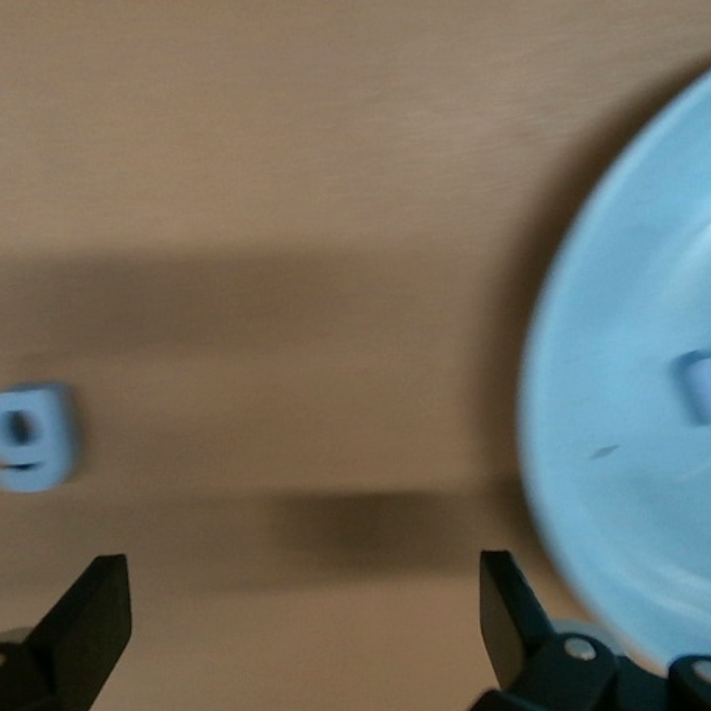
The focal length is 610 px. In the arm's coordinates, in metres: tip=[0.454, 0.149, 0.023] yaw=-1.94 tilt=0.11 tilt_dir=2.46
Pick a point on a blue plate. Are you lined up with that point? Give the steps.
Blue plate: pixel (682, 432)
Spot straight below the gripper: (312, 512)
Offset right in the image ≈ 0.111 m
Offset up in the image ≈ 0.028 m
Image right, in the arm's axes = (cos(yaw), sin(yaw)) = (cos(-1.94), sin(-1.94)) = (-0.361, -0.933)
Image up, in the arm's axes = (-sin(yaw), cos(yaw)) = (0.933, -0.361)
Move = offset right × image right + offset up × image up = 0.111 × (-0.361, -0.933) + 0.028 × (0.933, -0.361) = (-0.014, -0.114) m
New position = tip + move = (0.454, 0.149) + (-0.014, -0.114) = (0.440, 0.035) m
Length of the move = √((-0.014)² + (-0.114)²) = 0.115 m
Lined up (within 0.02 m)? 0.115 ≥ 0.02, so no
